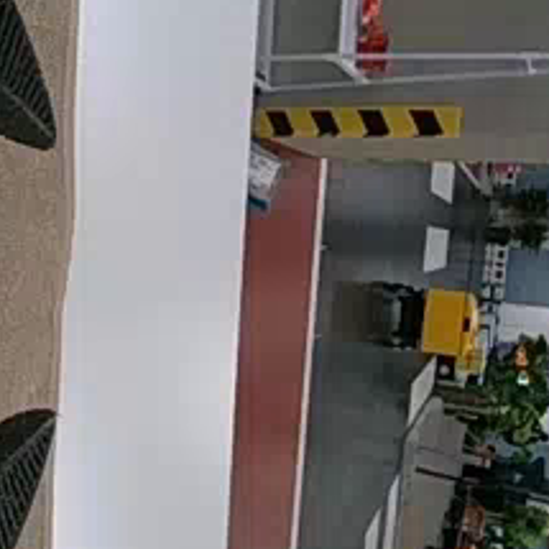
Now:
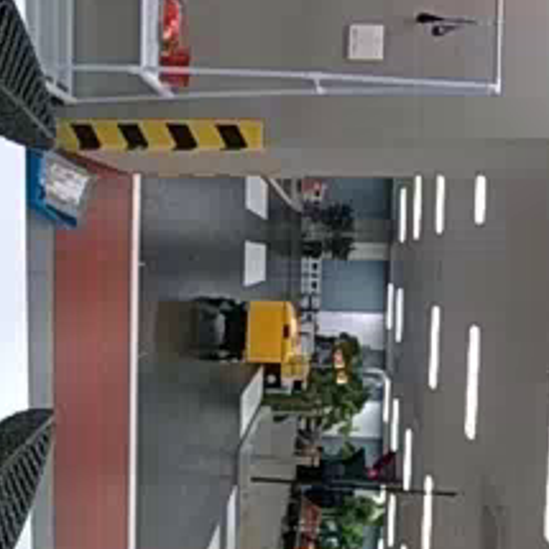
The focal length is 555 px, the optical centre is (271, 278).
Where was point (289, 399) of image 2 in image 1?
[462, 393]
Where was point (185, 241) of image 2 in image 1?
[366, 225]
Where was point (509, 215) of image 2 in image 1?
out of view
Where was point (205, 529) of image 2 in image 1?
[366, 512]
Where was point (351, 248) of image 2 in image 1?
[544, 237]
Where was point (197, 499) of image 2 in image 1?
[360, 482]
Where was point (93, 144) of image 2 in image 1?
[286, 131]
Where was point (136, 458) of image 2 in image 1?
[305, 435]
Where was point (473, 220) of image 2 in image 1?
out of view
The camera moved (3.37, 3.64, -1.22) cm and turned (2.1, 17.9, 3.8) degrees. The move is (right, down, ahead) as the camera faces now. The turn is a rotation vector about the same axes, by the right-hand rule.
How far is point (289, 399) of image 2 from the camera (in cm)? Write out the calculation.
Same point in image 1: (462, 393)
Lens distortion: small
Without the rotation = (462, 393) rotated by (-2.1, -17.9, -3.8) degrees = (290, 401)
Disparity in y = 401 - 399 = 2 px, too small to triangulate
Estimated depth ≈ 879.5 cm
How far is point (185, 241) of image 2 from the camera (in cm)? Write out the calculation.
Same point in image 1: (366, 225)
Lens distortion: small
Without the rotation = (366, 225) rotated by (-2.1, -17.9, -3.8) degrees = (188, 245)
Disparity in y = 245 - 241 = 4 px, too small to triangulate
Estimated depth ≈ 411.9 cm
